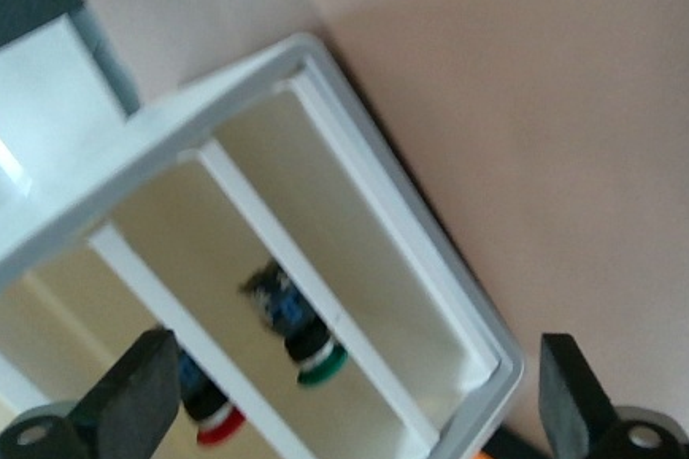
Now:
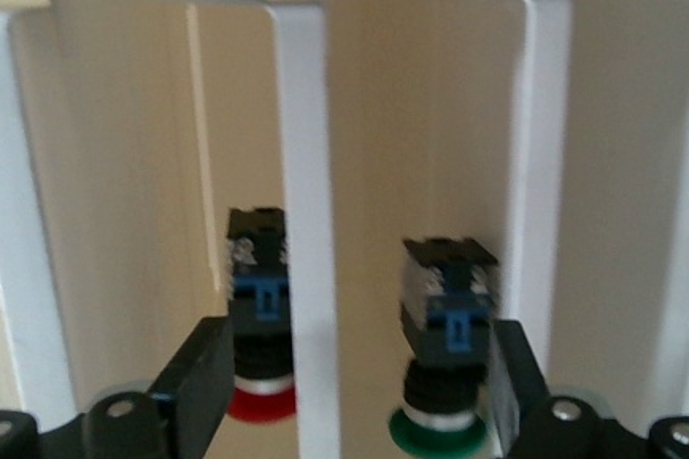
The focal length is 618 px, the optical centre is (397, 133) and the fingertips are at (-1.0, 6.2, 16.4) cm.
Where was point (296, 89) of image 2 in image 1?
[123, 264]
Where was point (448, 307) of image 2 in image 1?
[278, 302]
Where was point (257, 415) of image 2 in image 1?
[225, 434]
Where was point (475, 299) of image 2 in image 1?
[287, 289]
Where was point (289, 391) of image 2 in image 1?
[232, 408]
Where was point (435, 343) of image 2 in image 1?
[285, 324]
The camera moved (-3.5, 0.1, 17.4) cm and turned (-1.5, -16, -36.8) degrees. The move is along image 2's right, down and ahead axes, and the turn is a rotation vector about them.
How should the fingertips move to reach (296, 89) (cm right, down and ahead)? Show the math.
In image 1: (123, 264)
Lens distortion: small
Without the rotation = (123, 264) rotated by (1.5, 16, 36.8) degrees = (285, 115)
Parallax in y = 115 - 89 = 26 px
Pixels from centre = 115 - 133 = -18 px
Depth = (focal length * move down - pixels from centre * move ahead) / parallax = (618 * 0.1 - (-18) * 17.4) / 26 = (61.8 - (-313.2)) / 26 = 375 / 26 = 14.4 cm
Right of the camera = (x - centre x) * depth / focal length = (296 - 397) * 14.4 / 618 = -2.4 cm
Down from the camera = (y - centre y) * depth / focal length = (89 - 133) * 14.4 / 618 = -1.0 cm
Offset = (right, down, depth) - fingertips = (-2.4, -1.0, 14.4) - (-1.0, 6.2, 16.4) = (-1.4, -7.2, -2.0) cm
Would the fingertips close on that exact spot? no
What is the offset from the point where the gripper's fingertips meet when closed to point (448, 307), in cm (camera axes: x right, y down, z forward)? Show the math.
In image 1: (278, 302)
Lens distortion: small
Without the rotation = (278, 302) rotated by (1.5, 16, 36.8) degrees = (372, 232)
Parallax in x = 372 - 448 = -76 px
Pixels from centre = 372 - 397 = -25 px
Depth = (focal length * move right - pixels from centre * move ahead) / parallax = (618 * (-3.5) - (-25) * 17.4) / (-76) = (-2163 - (-435)) / (-76) = -1728 / (-76) = 22.7 cm
Right of the camera = (x - centre x) * depth / focal length = (448 - 397) * 22.7 / 618 = 1.9 cm
Down from the camera = (y - centre y) * depth / focal length = (307 - 133) * 22.7 / 618 = 6.4 cm
Offset = (right, down, depth) - fingertips = (1.9, 6.4, 22.7) - (-1.0, 6.2, 16.4) = (2.9, 0.2, 6.3) cm
Would the fingertips close on that exact spot? no
